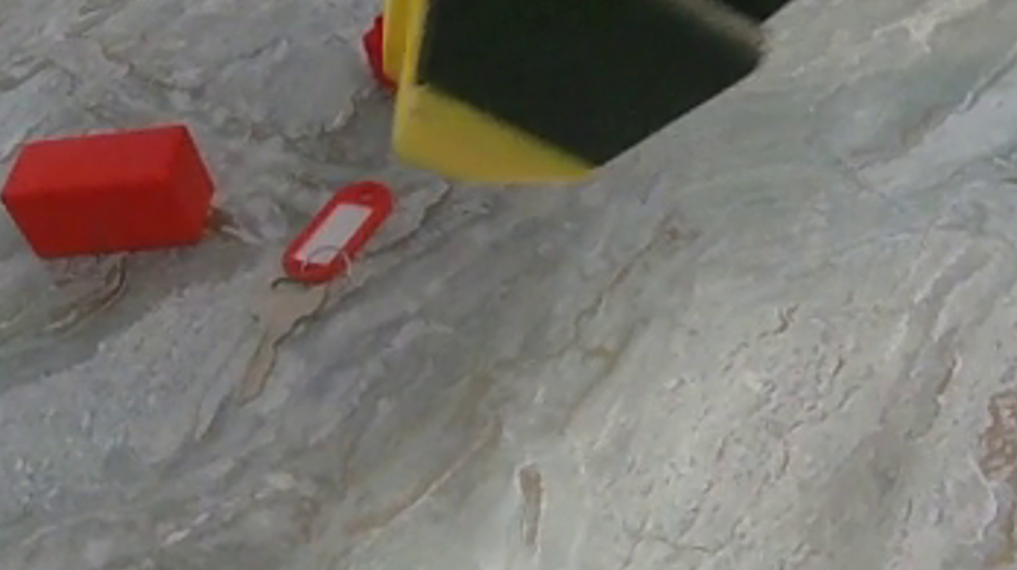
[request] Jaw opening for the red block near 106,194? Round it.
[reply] 4 centimeters
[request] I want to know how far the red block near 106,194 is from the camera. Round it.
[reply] 37 centimeters
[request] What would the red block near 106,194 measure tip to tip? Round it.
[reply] 7 centimeters
